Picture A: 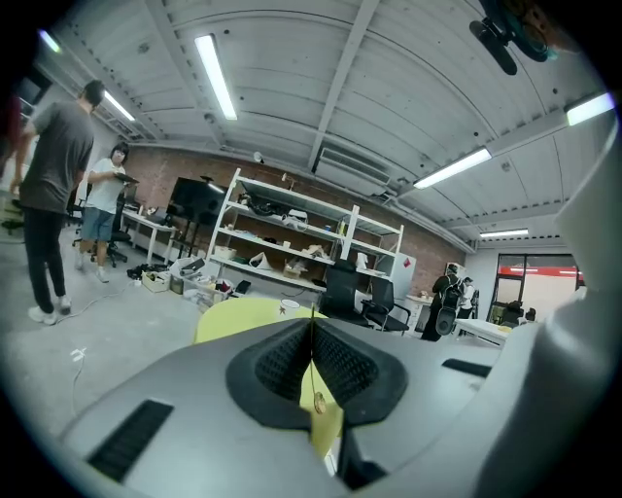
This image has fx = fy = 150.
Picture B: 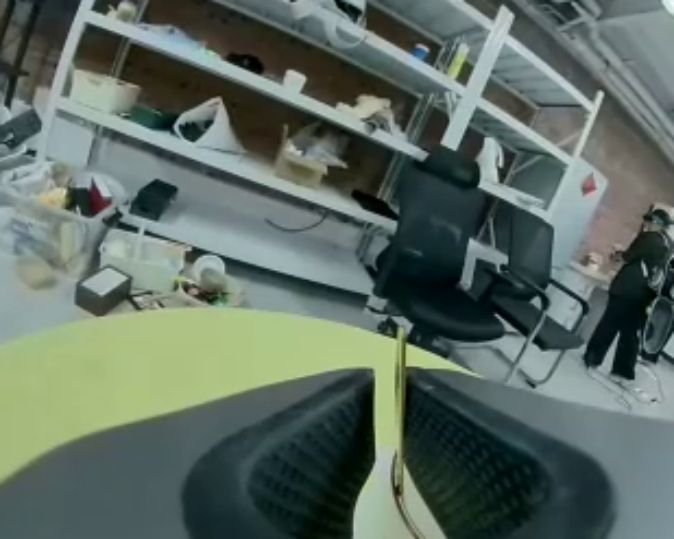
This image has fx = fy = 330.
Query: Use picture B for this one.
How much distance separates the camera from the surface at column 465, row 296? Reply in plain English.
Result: The camera's distance to the surface at column 465, row 296 comes out to 5.8 feet.
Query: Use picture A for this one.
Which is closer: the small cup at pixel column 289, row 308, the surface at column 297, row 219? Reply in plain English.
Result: The small cup at pixel column 289, row 308 and the surface at column 297, row 219 differ in depth, and the closer of them is the small cup at pixel column 289, row 308.
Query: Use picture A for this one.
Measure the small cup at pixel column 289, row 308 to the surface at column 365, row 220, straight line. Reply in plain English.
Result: The vector from the small cup at pixel column 289, row 308 to the surface at column 365, row 220 has a length of 8.2 feet.
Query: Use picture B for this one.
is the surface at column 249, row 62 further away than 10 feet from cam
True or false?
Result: False
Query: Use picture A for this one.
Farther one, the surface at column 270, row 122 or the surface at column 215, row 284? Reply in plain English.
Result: Between the surface at column 215, row 284 and the surface at column 270, row 122, the one that lies farther from the camera is the surface at column 270, row 122.
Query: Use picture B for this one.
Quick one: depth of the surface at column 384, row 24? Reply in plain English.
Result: The range from the camera to the surface at column 384, row 24 is 6.8 feet.
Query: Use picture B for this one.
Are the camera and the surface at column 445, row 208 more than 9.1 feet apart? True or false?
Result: False
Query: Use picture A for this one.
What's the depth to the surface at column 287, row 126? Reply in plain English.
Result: The surface at column 287, row 126 sits 7.5 feet from the camera.
